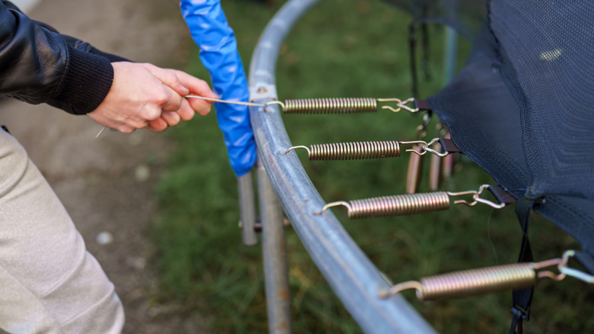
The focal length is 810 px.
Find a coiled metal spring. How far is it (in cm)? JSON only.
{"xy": [410, 203], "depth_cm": 87.4}
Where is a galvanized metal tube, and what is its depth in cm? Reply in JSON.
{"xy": [247, 209], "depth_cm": 124.7}
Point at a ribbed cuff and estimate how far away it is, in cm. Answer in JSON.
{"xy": [85, 81], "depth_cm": 104.1}
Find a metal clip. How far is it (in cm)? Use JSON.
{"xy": [425, 147], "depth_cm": 96.9}
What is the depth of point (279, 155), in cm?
95.4
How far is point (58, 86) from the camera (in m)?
1.022
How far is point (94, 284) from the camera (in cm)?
110.5
